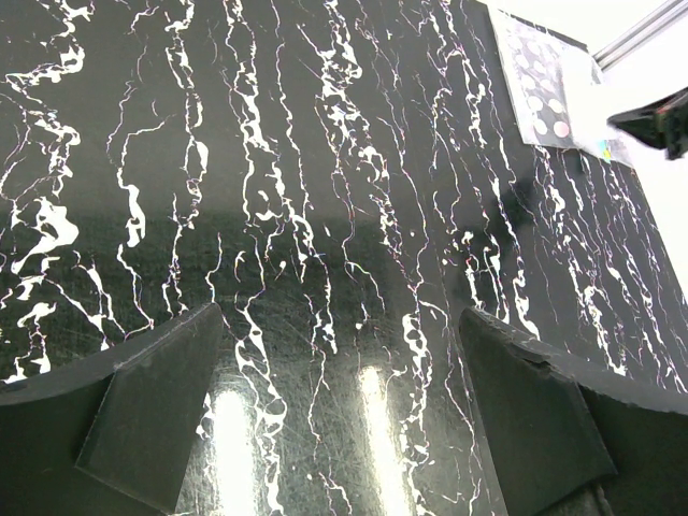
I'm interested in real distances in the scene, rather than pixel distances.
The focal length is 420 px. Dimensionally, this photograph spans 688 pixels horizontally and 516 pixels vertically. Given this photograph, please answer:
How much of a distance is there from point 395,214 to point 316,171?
0.10 metres

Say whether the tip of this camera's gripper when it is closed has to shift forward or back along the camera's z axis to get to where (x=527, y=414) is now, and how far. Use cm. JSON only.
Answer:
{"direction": "back", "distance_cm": 5.0}

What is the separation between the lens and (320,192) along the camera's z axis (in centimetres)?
41.8

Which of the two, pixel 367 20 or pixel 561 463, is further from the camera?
pixel 367 20

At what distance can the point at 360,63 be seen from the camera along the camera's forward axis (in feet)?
1.65

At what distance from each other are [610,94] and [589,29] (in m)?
0.13

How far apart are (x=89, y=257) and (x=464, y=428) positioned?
1.194 ft

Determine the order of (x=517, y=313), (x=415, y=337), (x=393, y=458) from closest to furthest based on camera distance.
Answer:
(x=393, y=458)
(x=415, y=337)
(x=517, y=313)

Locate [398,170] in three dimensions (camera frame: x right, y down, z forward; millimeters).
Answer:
(60, -104, 477)

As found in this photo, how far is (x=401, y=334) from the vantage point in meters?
0.41

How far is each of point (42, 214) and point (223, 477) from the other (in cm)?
23.1

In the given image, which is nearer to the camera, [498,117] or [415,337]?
[415,337]

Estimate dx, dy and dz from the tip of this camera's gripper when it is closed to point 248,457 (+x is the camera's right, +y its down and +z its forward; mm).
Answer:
(-71, 128, 164)

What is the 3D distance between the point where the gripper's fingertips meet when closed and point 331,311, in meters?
0.23

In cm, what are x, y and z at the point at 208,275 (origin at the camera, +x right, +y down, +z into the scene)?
(-11.2, 1.1, 34.2)

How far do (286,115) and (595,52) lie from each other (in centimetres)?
75.0

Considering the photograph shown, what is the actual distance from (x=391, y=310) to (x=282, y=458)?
16.8cm

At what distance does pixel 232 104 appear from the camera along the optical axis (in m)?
0.40

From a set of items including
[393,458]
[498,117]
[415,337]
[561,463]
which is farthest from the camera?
[498,117]

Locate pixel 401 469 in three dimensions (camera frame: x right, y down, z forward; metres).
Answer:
(0.049, 0.183, 0.367)

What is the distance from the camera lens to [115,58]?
36.2 cm

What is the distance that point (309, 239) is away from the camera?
0.40 metres

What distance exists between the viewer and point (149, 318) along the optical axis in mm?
312

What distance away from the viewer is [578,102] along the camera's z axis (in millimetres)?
725

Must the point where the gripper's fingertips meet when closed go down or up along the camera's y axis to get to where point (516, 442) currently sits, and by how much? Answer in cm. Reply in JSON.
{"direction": "down", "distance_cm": 2.6}

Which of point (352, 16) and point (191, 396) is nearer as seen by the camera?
point (191, 396)

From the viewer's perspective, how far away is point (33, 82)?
1.068 ft
